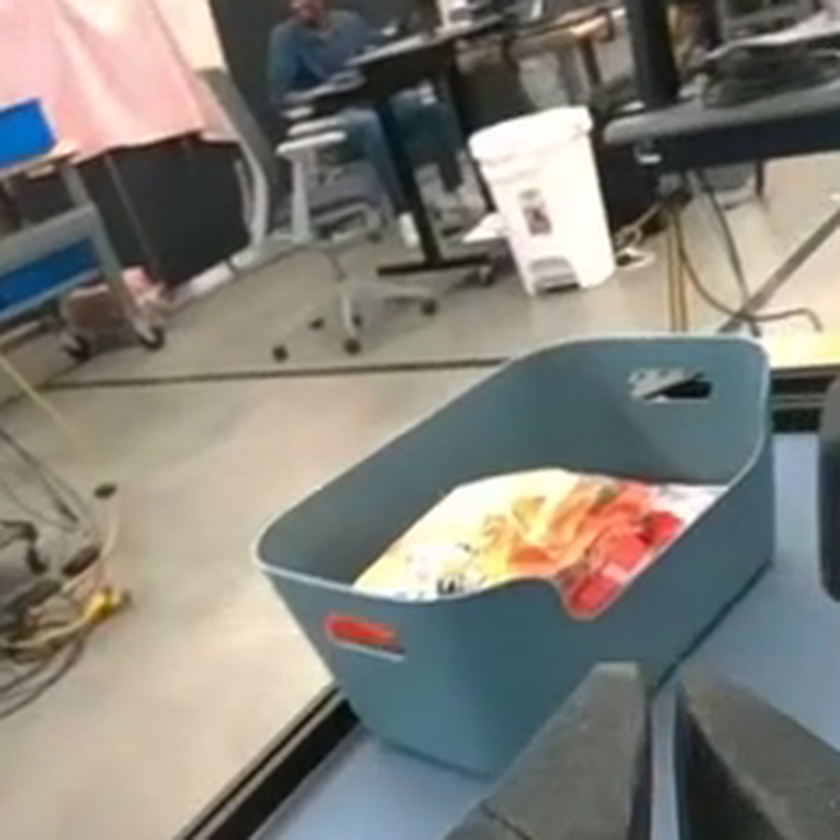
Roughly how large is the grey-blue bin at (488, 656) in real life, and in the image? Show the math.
Physical size: about 28.0 cm
Opposite edges: (341, 684), (769, 399)
Size in the image = sqrt((769 - 341)^2 + (684 - 399)^2) = 514 px
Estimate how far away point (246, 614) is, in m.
2.690
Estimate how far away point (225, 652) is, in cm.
256.5
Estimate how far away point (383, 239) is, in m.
5.162
